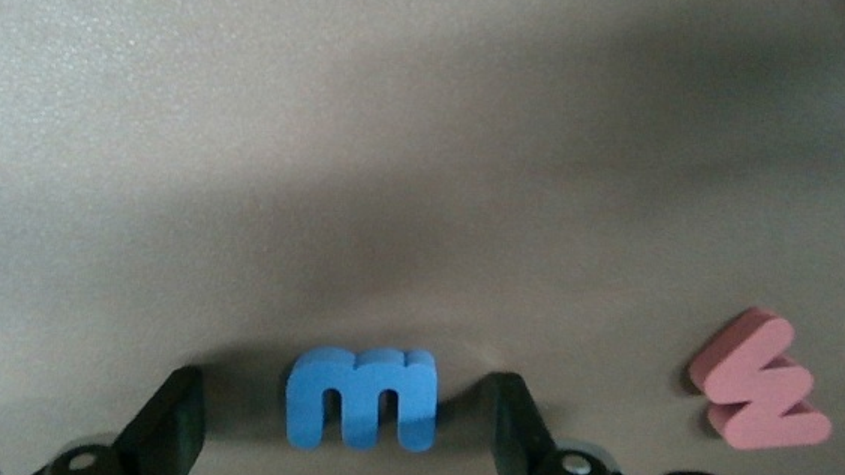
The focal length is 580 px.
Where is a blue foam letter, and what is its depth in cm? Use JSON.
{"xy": [360, 399], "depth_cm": 14.2}
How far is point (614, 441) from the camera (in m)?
0.150
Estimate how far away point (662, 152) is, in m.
0.135
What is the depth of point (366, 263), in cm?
14.1
